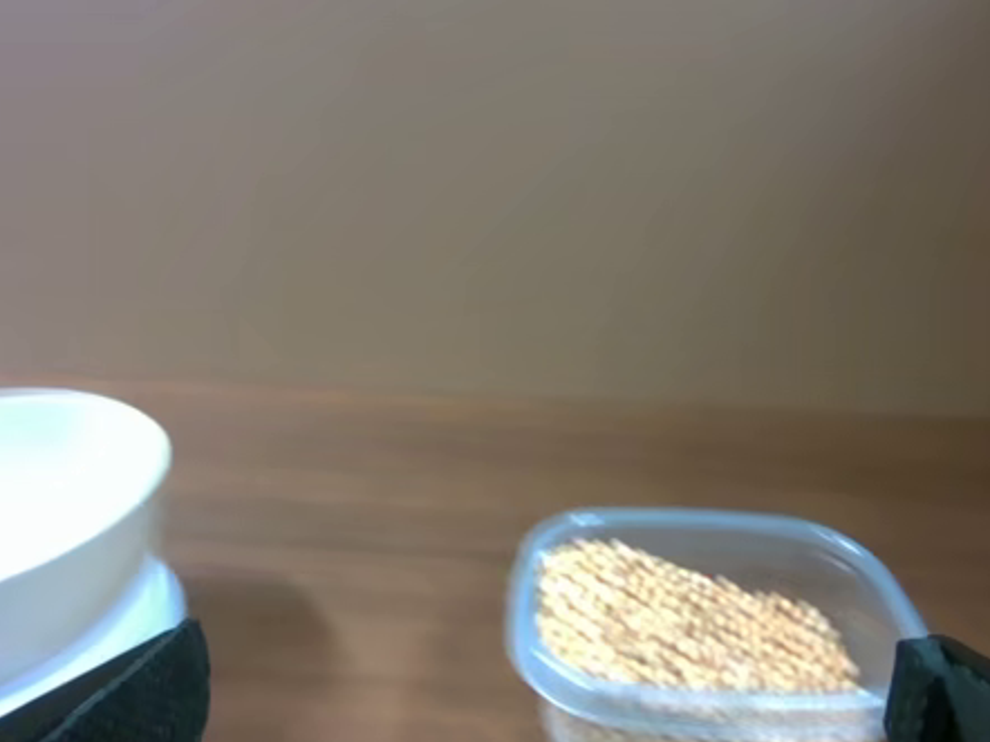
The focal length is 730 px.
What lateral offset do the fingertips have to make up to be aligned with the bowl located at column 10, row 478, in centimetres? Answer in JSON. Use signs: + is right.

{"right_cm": -27.3}

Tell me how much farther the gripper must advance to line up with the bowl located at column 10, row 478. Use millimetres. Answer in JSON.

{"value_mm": 233}

